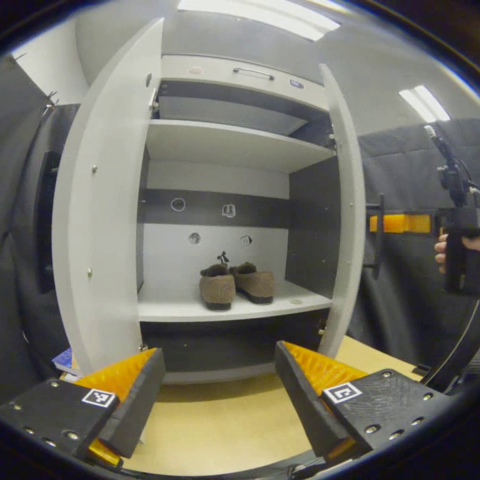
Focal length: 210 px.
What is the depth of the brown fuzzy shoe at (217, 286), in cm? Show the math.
Actual size ≈ 8.0 cm
Opposite edges: (199, 286), (235, 286)
Apparent size = 235 − 199 = 36 px
Depth = focal length × actual size / apparent size = 210 × 8.0 / 36 = 46.7 cm
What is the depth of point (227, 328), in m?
0.63
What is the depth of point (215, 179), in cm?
67.2
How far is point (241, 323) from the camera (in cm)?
64.2
